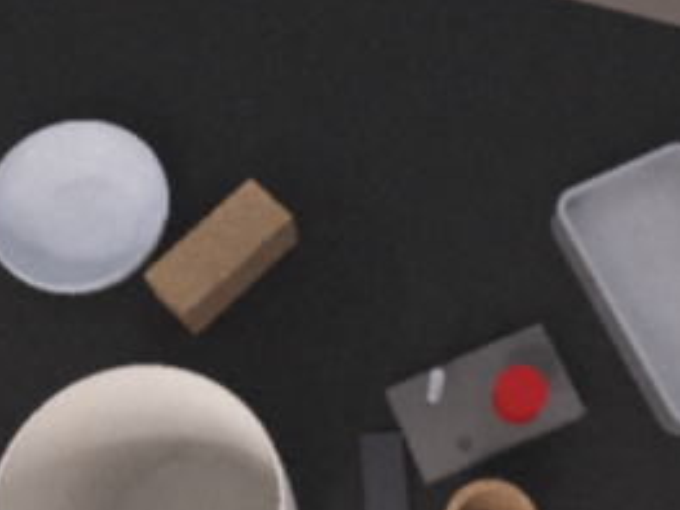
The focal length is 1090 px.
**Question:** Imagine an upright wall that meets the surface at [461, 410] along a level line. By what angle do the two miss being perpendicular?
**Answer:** about 0°

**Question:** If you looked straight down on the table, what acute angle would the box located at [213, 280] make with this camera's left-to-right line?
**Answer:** about 45°

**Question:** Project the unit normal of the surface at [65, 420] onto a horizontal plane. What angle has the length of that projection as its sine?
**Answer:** about 89°

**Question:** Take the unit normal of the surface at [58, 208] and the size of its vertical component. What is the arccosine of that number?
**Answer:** about 1°

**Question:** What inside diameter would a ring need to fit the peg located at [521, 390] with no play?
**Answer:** about 2.7 centimetres

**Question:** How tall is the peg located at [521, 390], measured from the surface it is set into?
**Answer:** about 2.1 centimetres

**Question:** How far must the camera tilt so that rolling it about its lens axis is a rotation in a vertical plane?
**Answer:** about 69°

